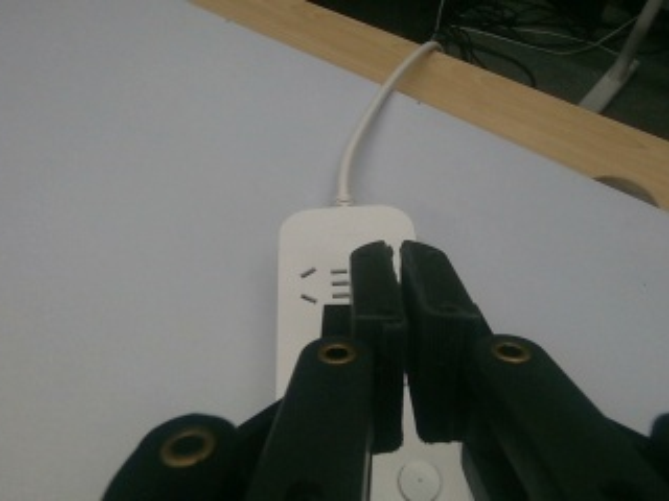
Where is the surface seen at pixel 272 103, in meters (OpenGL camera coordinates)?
(-0.045, 0.108, -0.333)

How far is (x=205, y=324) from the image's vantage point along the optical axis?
230mm

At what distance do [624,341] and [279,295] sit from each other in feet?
0.564

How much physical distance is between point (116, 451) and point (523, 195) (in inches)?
10.11

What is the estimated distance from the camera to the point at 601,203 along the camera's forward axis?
275 millimetres

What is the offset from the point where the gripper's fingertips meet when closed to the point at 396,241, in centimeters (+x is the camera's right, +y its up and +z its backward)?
(1.9, 1.1, -10.9)

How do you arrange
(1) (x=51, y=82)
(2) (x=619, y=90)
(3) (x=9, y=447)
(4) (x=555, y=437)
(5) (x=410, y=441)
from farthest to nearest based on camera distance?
(2) (x=619, y=90)
(1) (x=51, y=82)
(3) (x=9, y=447)
(5) (x=410, y=441)
(4) (x=555, y=437)

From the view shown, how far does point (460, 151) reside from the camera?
0.991 ft

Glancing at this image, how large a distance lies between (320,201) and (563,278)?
0.472 ft

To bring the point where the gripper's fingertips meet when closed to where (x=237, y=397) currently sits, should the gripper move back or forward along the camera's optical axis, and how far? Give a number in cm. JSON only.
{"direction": "forward", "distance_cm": 9.6}

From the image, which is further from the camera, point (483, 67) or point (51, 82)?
point (483, 67)

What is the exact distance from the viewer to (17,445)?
7.78 inches

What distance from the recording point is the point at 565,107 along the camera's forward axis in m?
0.359

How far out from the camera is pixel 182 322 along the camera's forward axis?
0.759 feet

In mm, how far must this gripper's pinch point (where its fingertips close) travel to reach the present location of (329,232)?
113

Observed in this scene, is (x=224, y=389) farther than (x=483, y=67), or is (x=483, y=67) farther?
(x=483, y=67)

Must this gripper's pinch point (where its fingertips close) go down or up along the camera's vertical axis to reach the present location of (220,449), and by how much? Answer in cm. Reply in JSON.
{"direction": "down", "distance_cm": 1.8}

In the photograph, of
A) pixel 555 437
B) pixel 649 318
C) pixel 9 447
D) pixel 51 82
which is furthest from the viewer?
pixel 51 82

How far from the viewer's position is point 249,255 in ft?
0.836

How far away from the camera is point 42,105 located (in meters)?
0.336

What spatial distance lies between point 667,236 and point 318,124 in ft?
0.751

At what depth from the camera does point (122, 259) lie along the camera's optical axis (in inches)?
10.01

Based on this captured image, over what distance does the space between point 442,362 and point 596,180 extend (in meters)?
0.266

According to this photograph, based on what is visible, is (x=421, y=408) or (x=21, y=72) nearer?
(x=421, y=408)

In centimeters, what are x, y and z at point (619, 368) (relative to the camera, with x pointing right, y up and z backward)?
(13.7, -5.7, -21.3)

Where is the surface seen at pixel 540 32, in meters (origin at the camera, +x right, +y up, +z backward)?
(0.764, 0.811, -1.657)

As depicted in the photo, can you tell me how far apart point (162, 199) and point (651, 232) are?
29.3 centimetres
